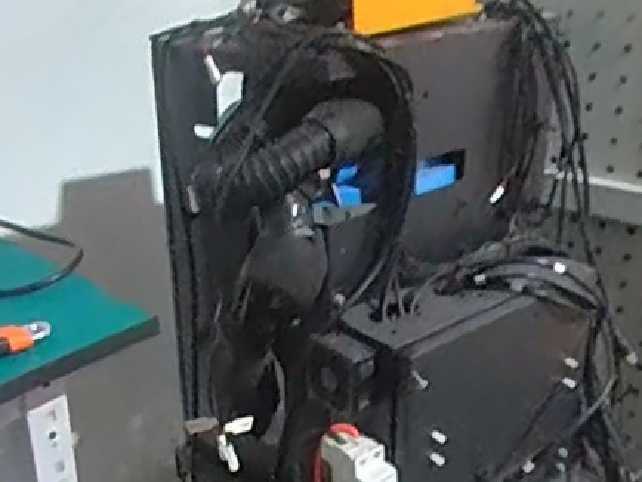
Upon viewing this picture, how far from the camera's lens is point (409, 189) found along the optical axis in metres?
0.798

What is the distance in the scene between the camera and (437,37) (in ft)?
2.654

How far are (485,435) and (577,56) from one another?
52.6 centimetres

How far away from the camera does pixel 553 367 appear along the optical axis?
2.957 ft

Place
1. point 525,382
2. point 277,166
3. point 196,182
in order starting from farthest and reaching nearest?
point 525,382, point 196,182, point 277,166

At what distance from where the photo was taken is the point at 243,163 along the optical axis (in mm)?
726

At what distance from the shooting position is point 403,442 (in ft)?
2.513

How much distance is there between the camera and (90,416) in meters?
1.447

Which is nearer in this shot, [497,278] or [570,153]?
[497,278]

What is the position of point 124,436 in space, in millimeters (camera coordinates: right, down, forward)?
(-364, 365, 1509)

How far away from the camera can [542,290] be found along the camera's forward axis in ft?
2.798

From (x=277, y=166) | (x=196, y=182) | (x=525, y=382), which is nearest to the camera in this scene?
(x=277, y=166)

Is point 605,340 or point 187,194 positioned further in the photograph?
point 605,340

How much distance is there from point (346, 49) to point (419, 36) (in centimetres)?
8.8

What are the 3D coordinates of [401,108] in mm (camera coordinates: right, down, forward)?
(71, -119, 772)

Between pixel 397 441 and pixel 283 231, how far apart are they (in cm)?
22.0

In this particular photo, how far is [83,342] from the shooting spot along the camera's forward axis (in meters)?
0.596

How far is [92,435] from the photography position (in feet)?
4.824

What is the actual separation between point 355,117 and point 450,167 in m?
0.154

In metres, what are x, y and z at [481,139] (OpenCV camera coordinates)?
(0.163, -0.104, 0.890)

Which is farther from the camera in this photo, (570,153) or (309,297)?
(570,153)

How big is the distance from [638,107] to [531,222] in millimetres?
260
